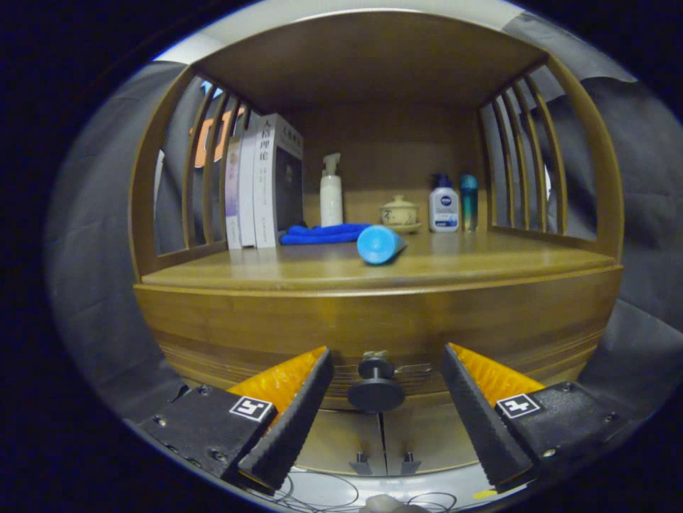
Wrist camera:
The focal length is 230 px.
| closer to viewer the blue cylinder at 380,245 vs point 289,256 | blue cylinder at 380,245 |
| distance the counter at 494,267 to the blue cylinder at 380,245 (inches) | 4 |
| estimated depth of point 344,329 (inches) | 6 |
